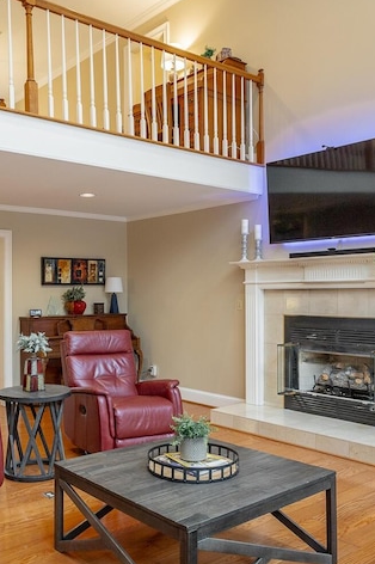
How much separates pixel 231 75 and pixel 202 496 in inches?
187

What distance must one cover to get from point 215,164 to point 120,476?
368 cm

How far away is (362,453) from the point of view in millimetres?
4530

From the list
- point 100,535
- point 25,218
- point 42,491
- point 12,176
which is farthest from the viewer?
point 25,218

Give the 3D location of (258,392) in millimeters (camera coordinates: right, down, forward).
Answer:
(735, 1173, 5955)

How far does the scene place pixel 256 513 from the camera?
237cm

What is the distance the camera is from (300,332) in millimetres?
5656

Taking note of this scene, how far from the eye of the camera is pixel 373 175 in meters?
5.03

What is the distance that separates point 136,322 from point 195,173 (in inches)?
119

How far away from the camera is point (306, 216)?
5.54 meters

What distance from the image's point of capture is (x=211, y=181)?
5.56 metres

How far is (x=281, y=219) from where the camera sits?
18.9ft

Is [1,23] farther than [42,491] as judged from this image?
Yes

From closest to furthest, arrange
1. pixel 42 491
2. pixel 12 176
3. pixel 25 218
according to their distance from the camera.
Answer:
1. pixel 42 491
2. pixel 12 176
3. pixel 25 218

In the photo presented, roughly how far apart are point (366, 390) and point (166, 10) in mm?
5318

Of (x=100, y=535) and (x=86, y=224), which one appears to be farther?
(x=86, y=224)

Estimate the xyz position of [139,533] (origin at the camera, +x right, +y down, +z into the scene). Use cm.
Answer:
(-28, 140, 307)

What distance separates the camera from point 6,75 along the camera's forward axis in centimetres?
908

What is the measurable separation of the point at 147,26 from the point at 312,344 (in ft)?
16.1

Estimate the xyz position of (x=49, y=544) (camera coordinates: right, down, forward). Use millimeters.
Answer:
(-746, 1409, 2915)

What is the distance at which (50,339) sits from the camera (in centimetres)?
689

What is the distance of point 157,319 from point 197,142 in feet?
9.24

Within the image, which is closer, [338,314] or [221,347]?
[338,314]
